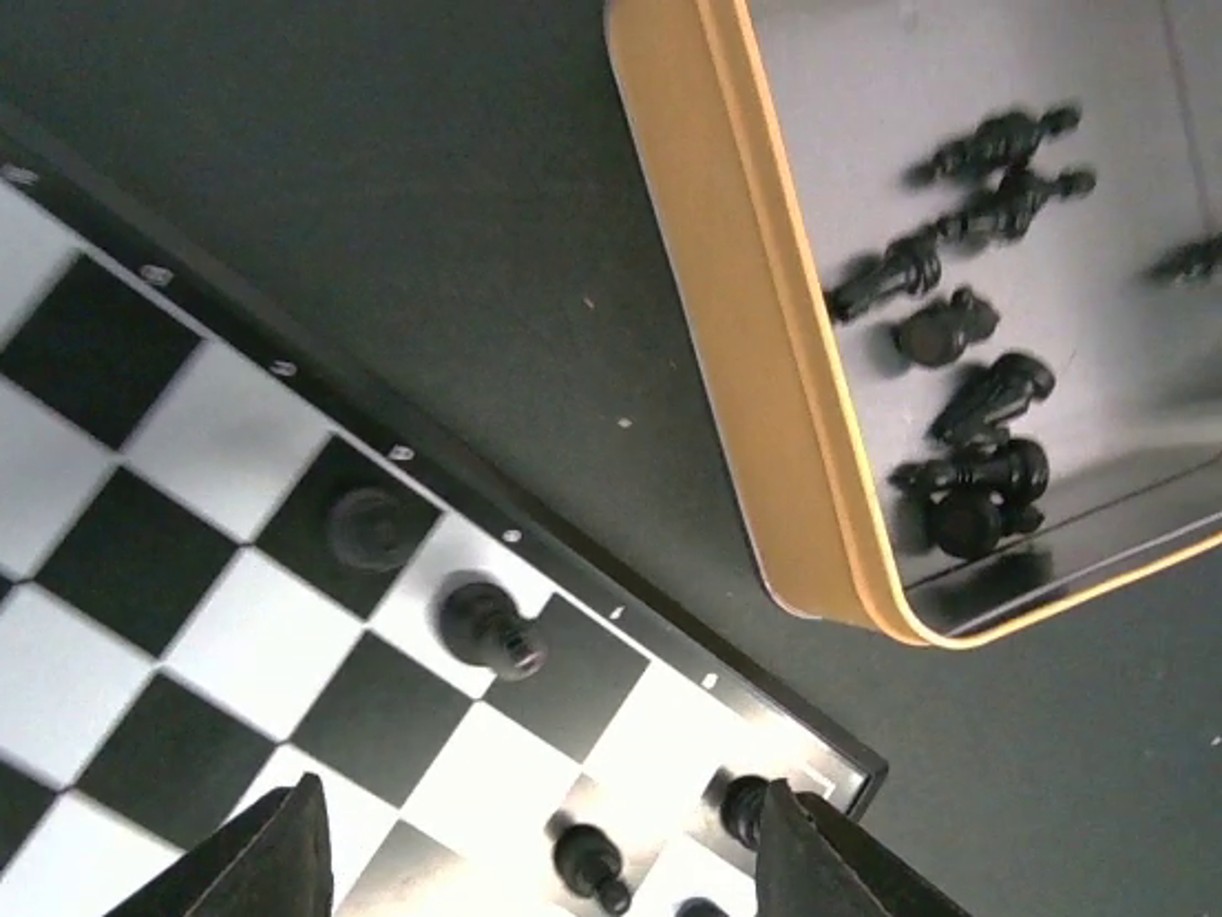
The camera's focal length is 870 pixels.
The z-distance from the camera to the black pawn at (586, 856) is 205 millimeters.
The true width of the black pawn at (586, 856) is 14 millimeters.
The range from the camera to the chessboard is 181 millimeters.
